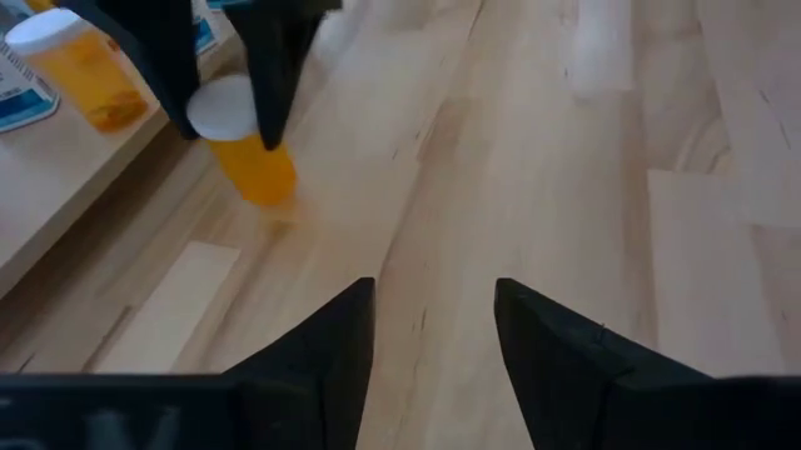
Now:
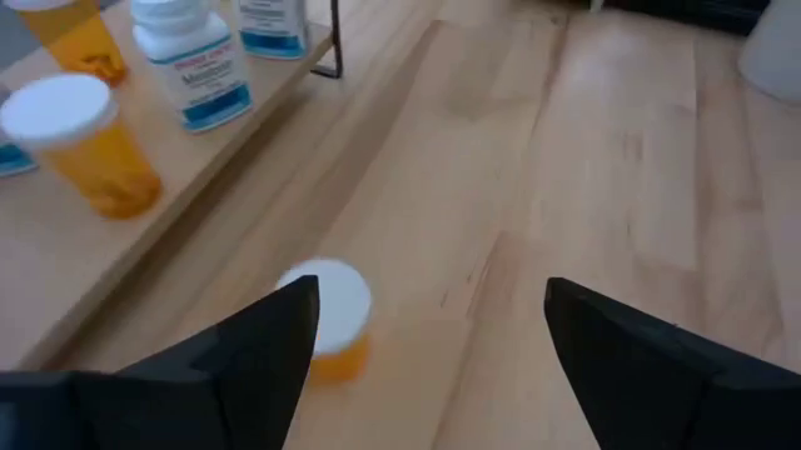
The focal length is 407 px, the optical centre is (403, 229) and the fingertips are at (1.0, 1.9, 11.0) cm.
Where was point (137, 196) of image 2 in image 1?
[124, 108]
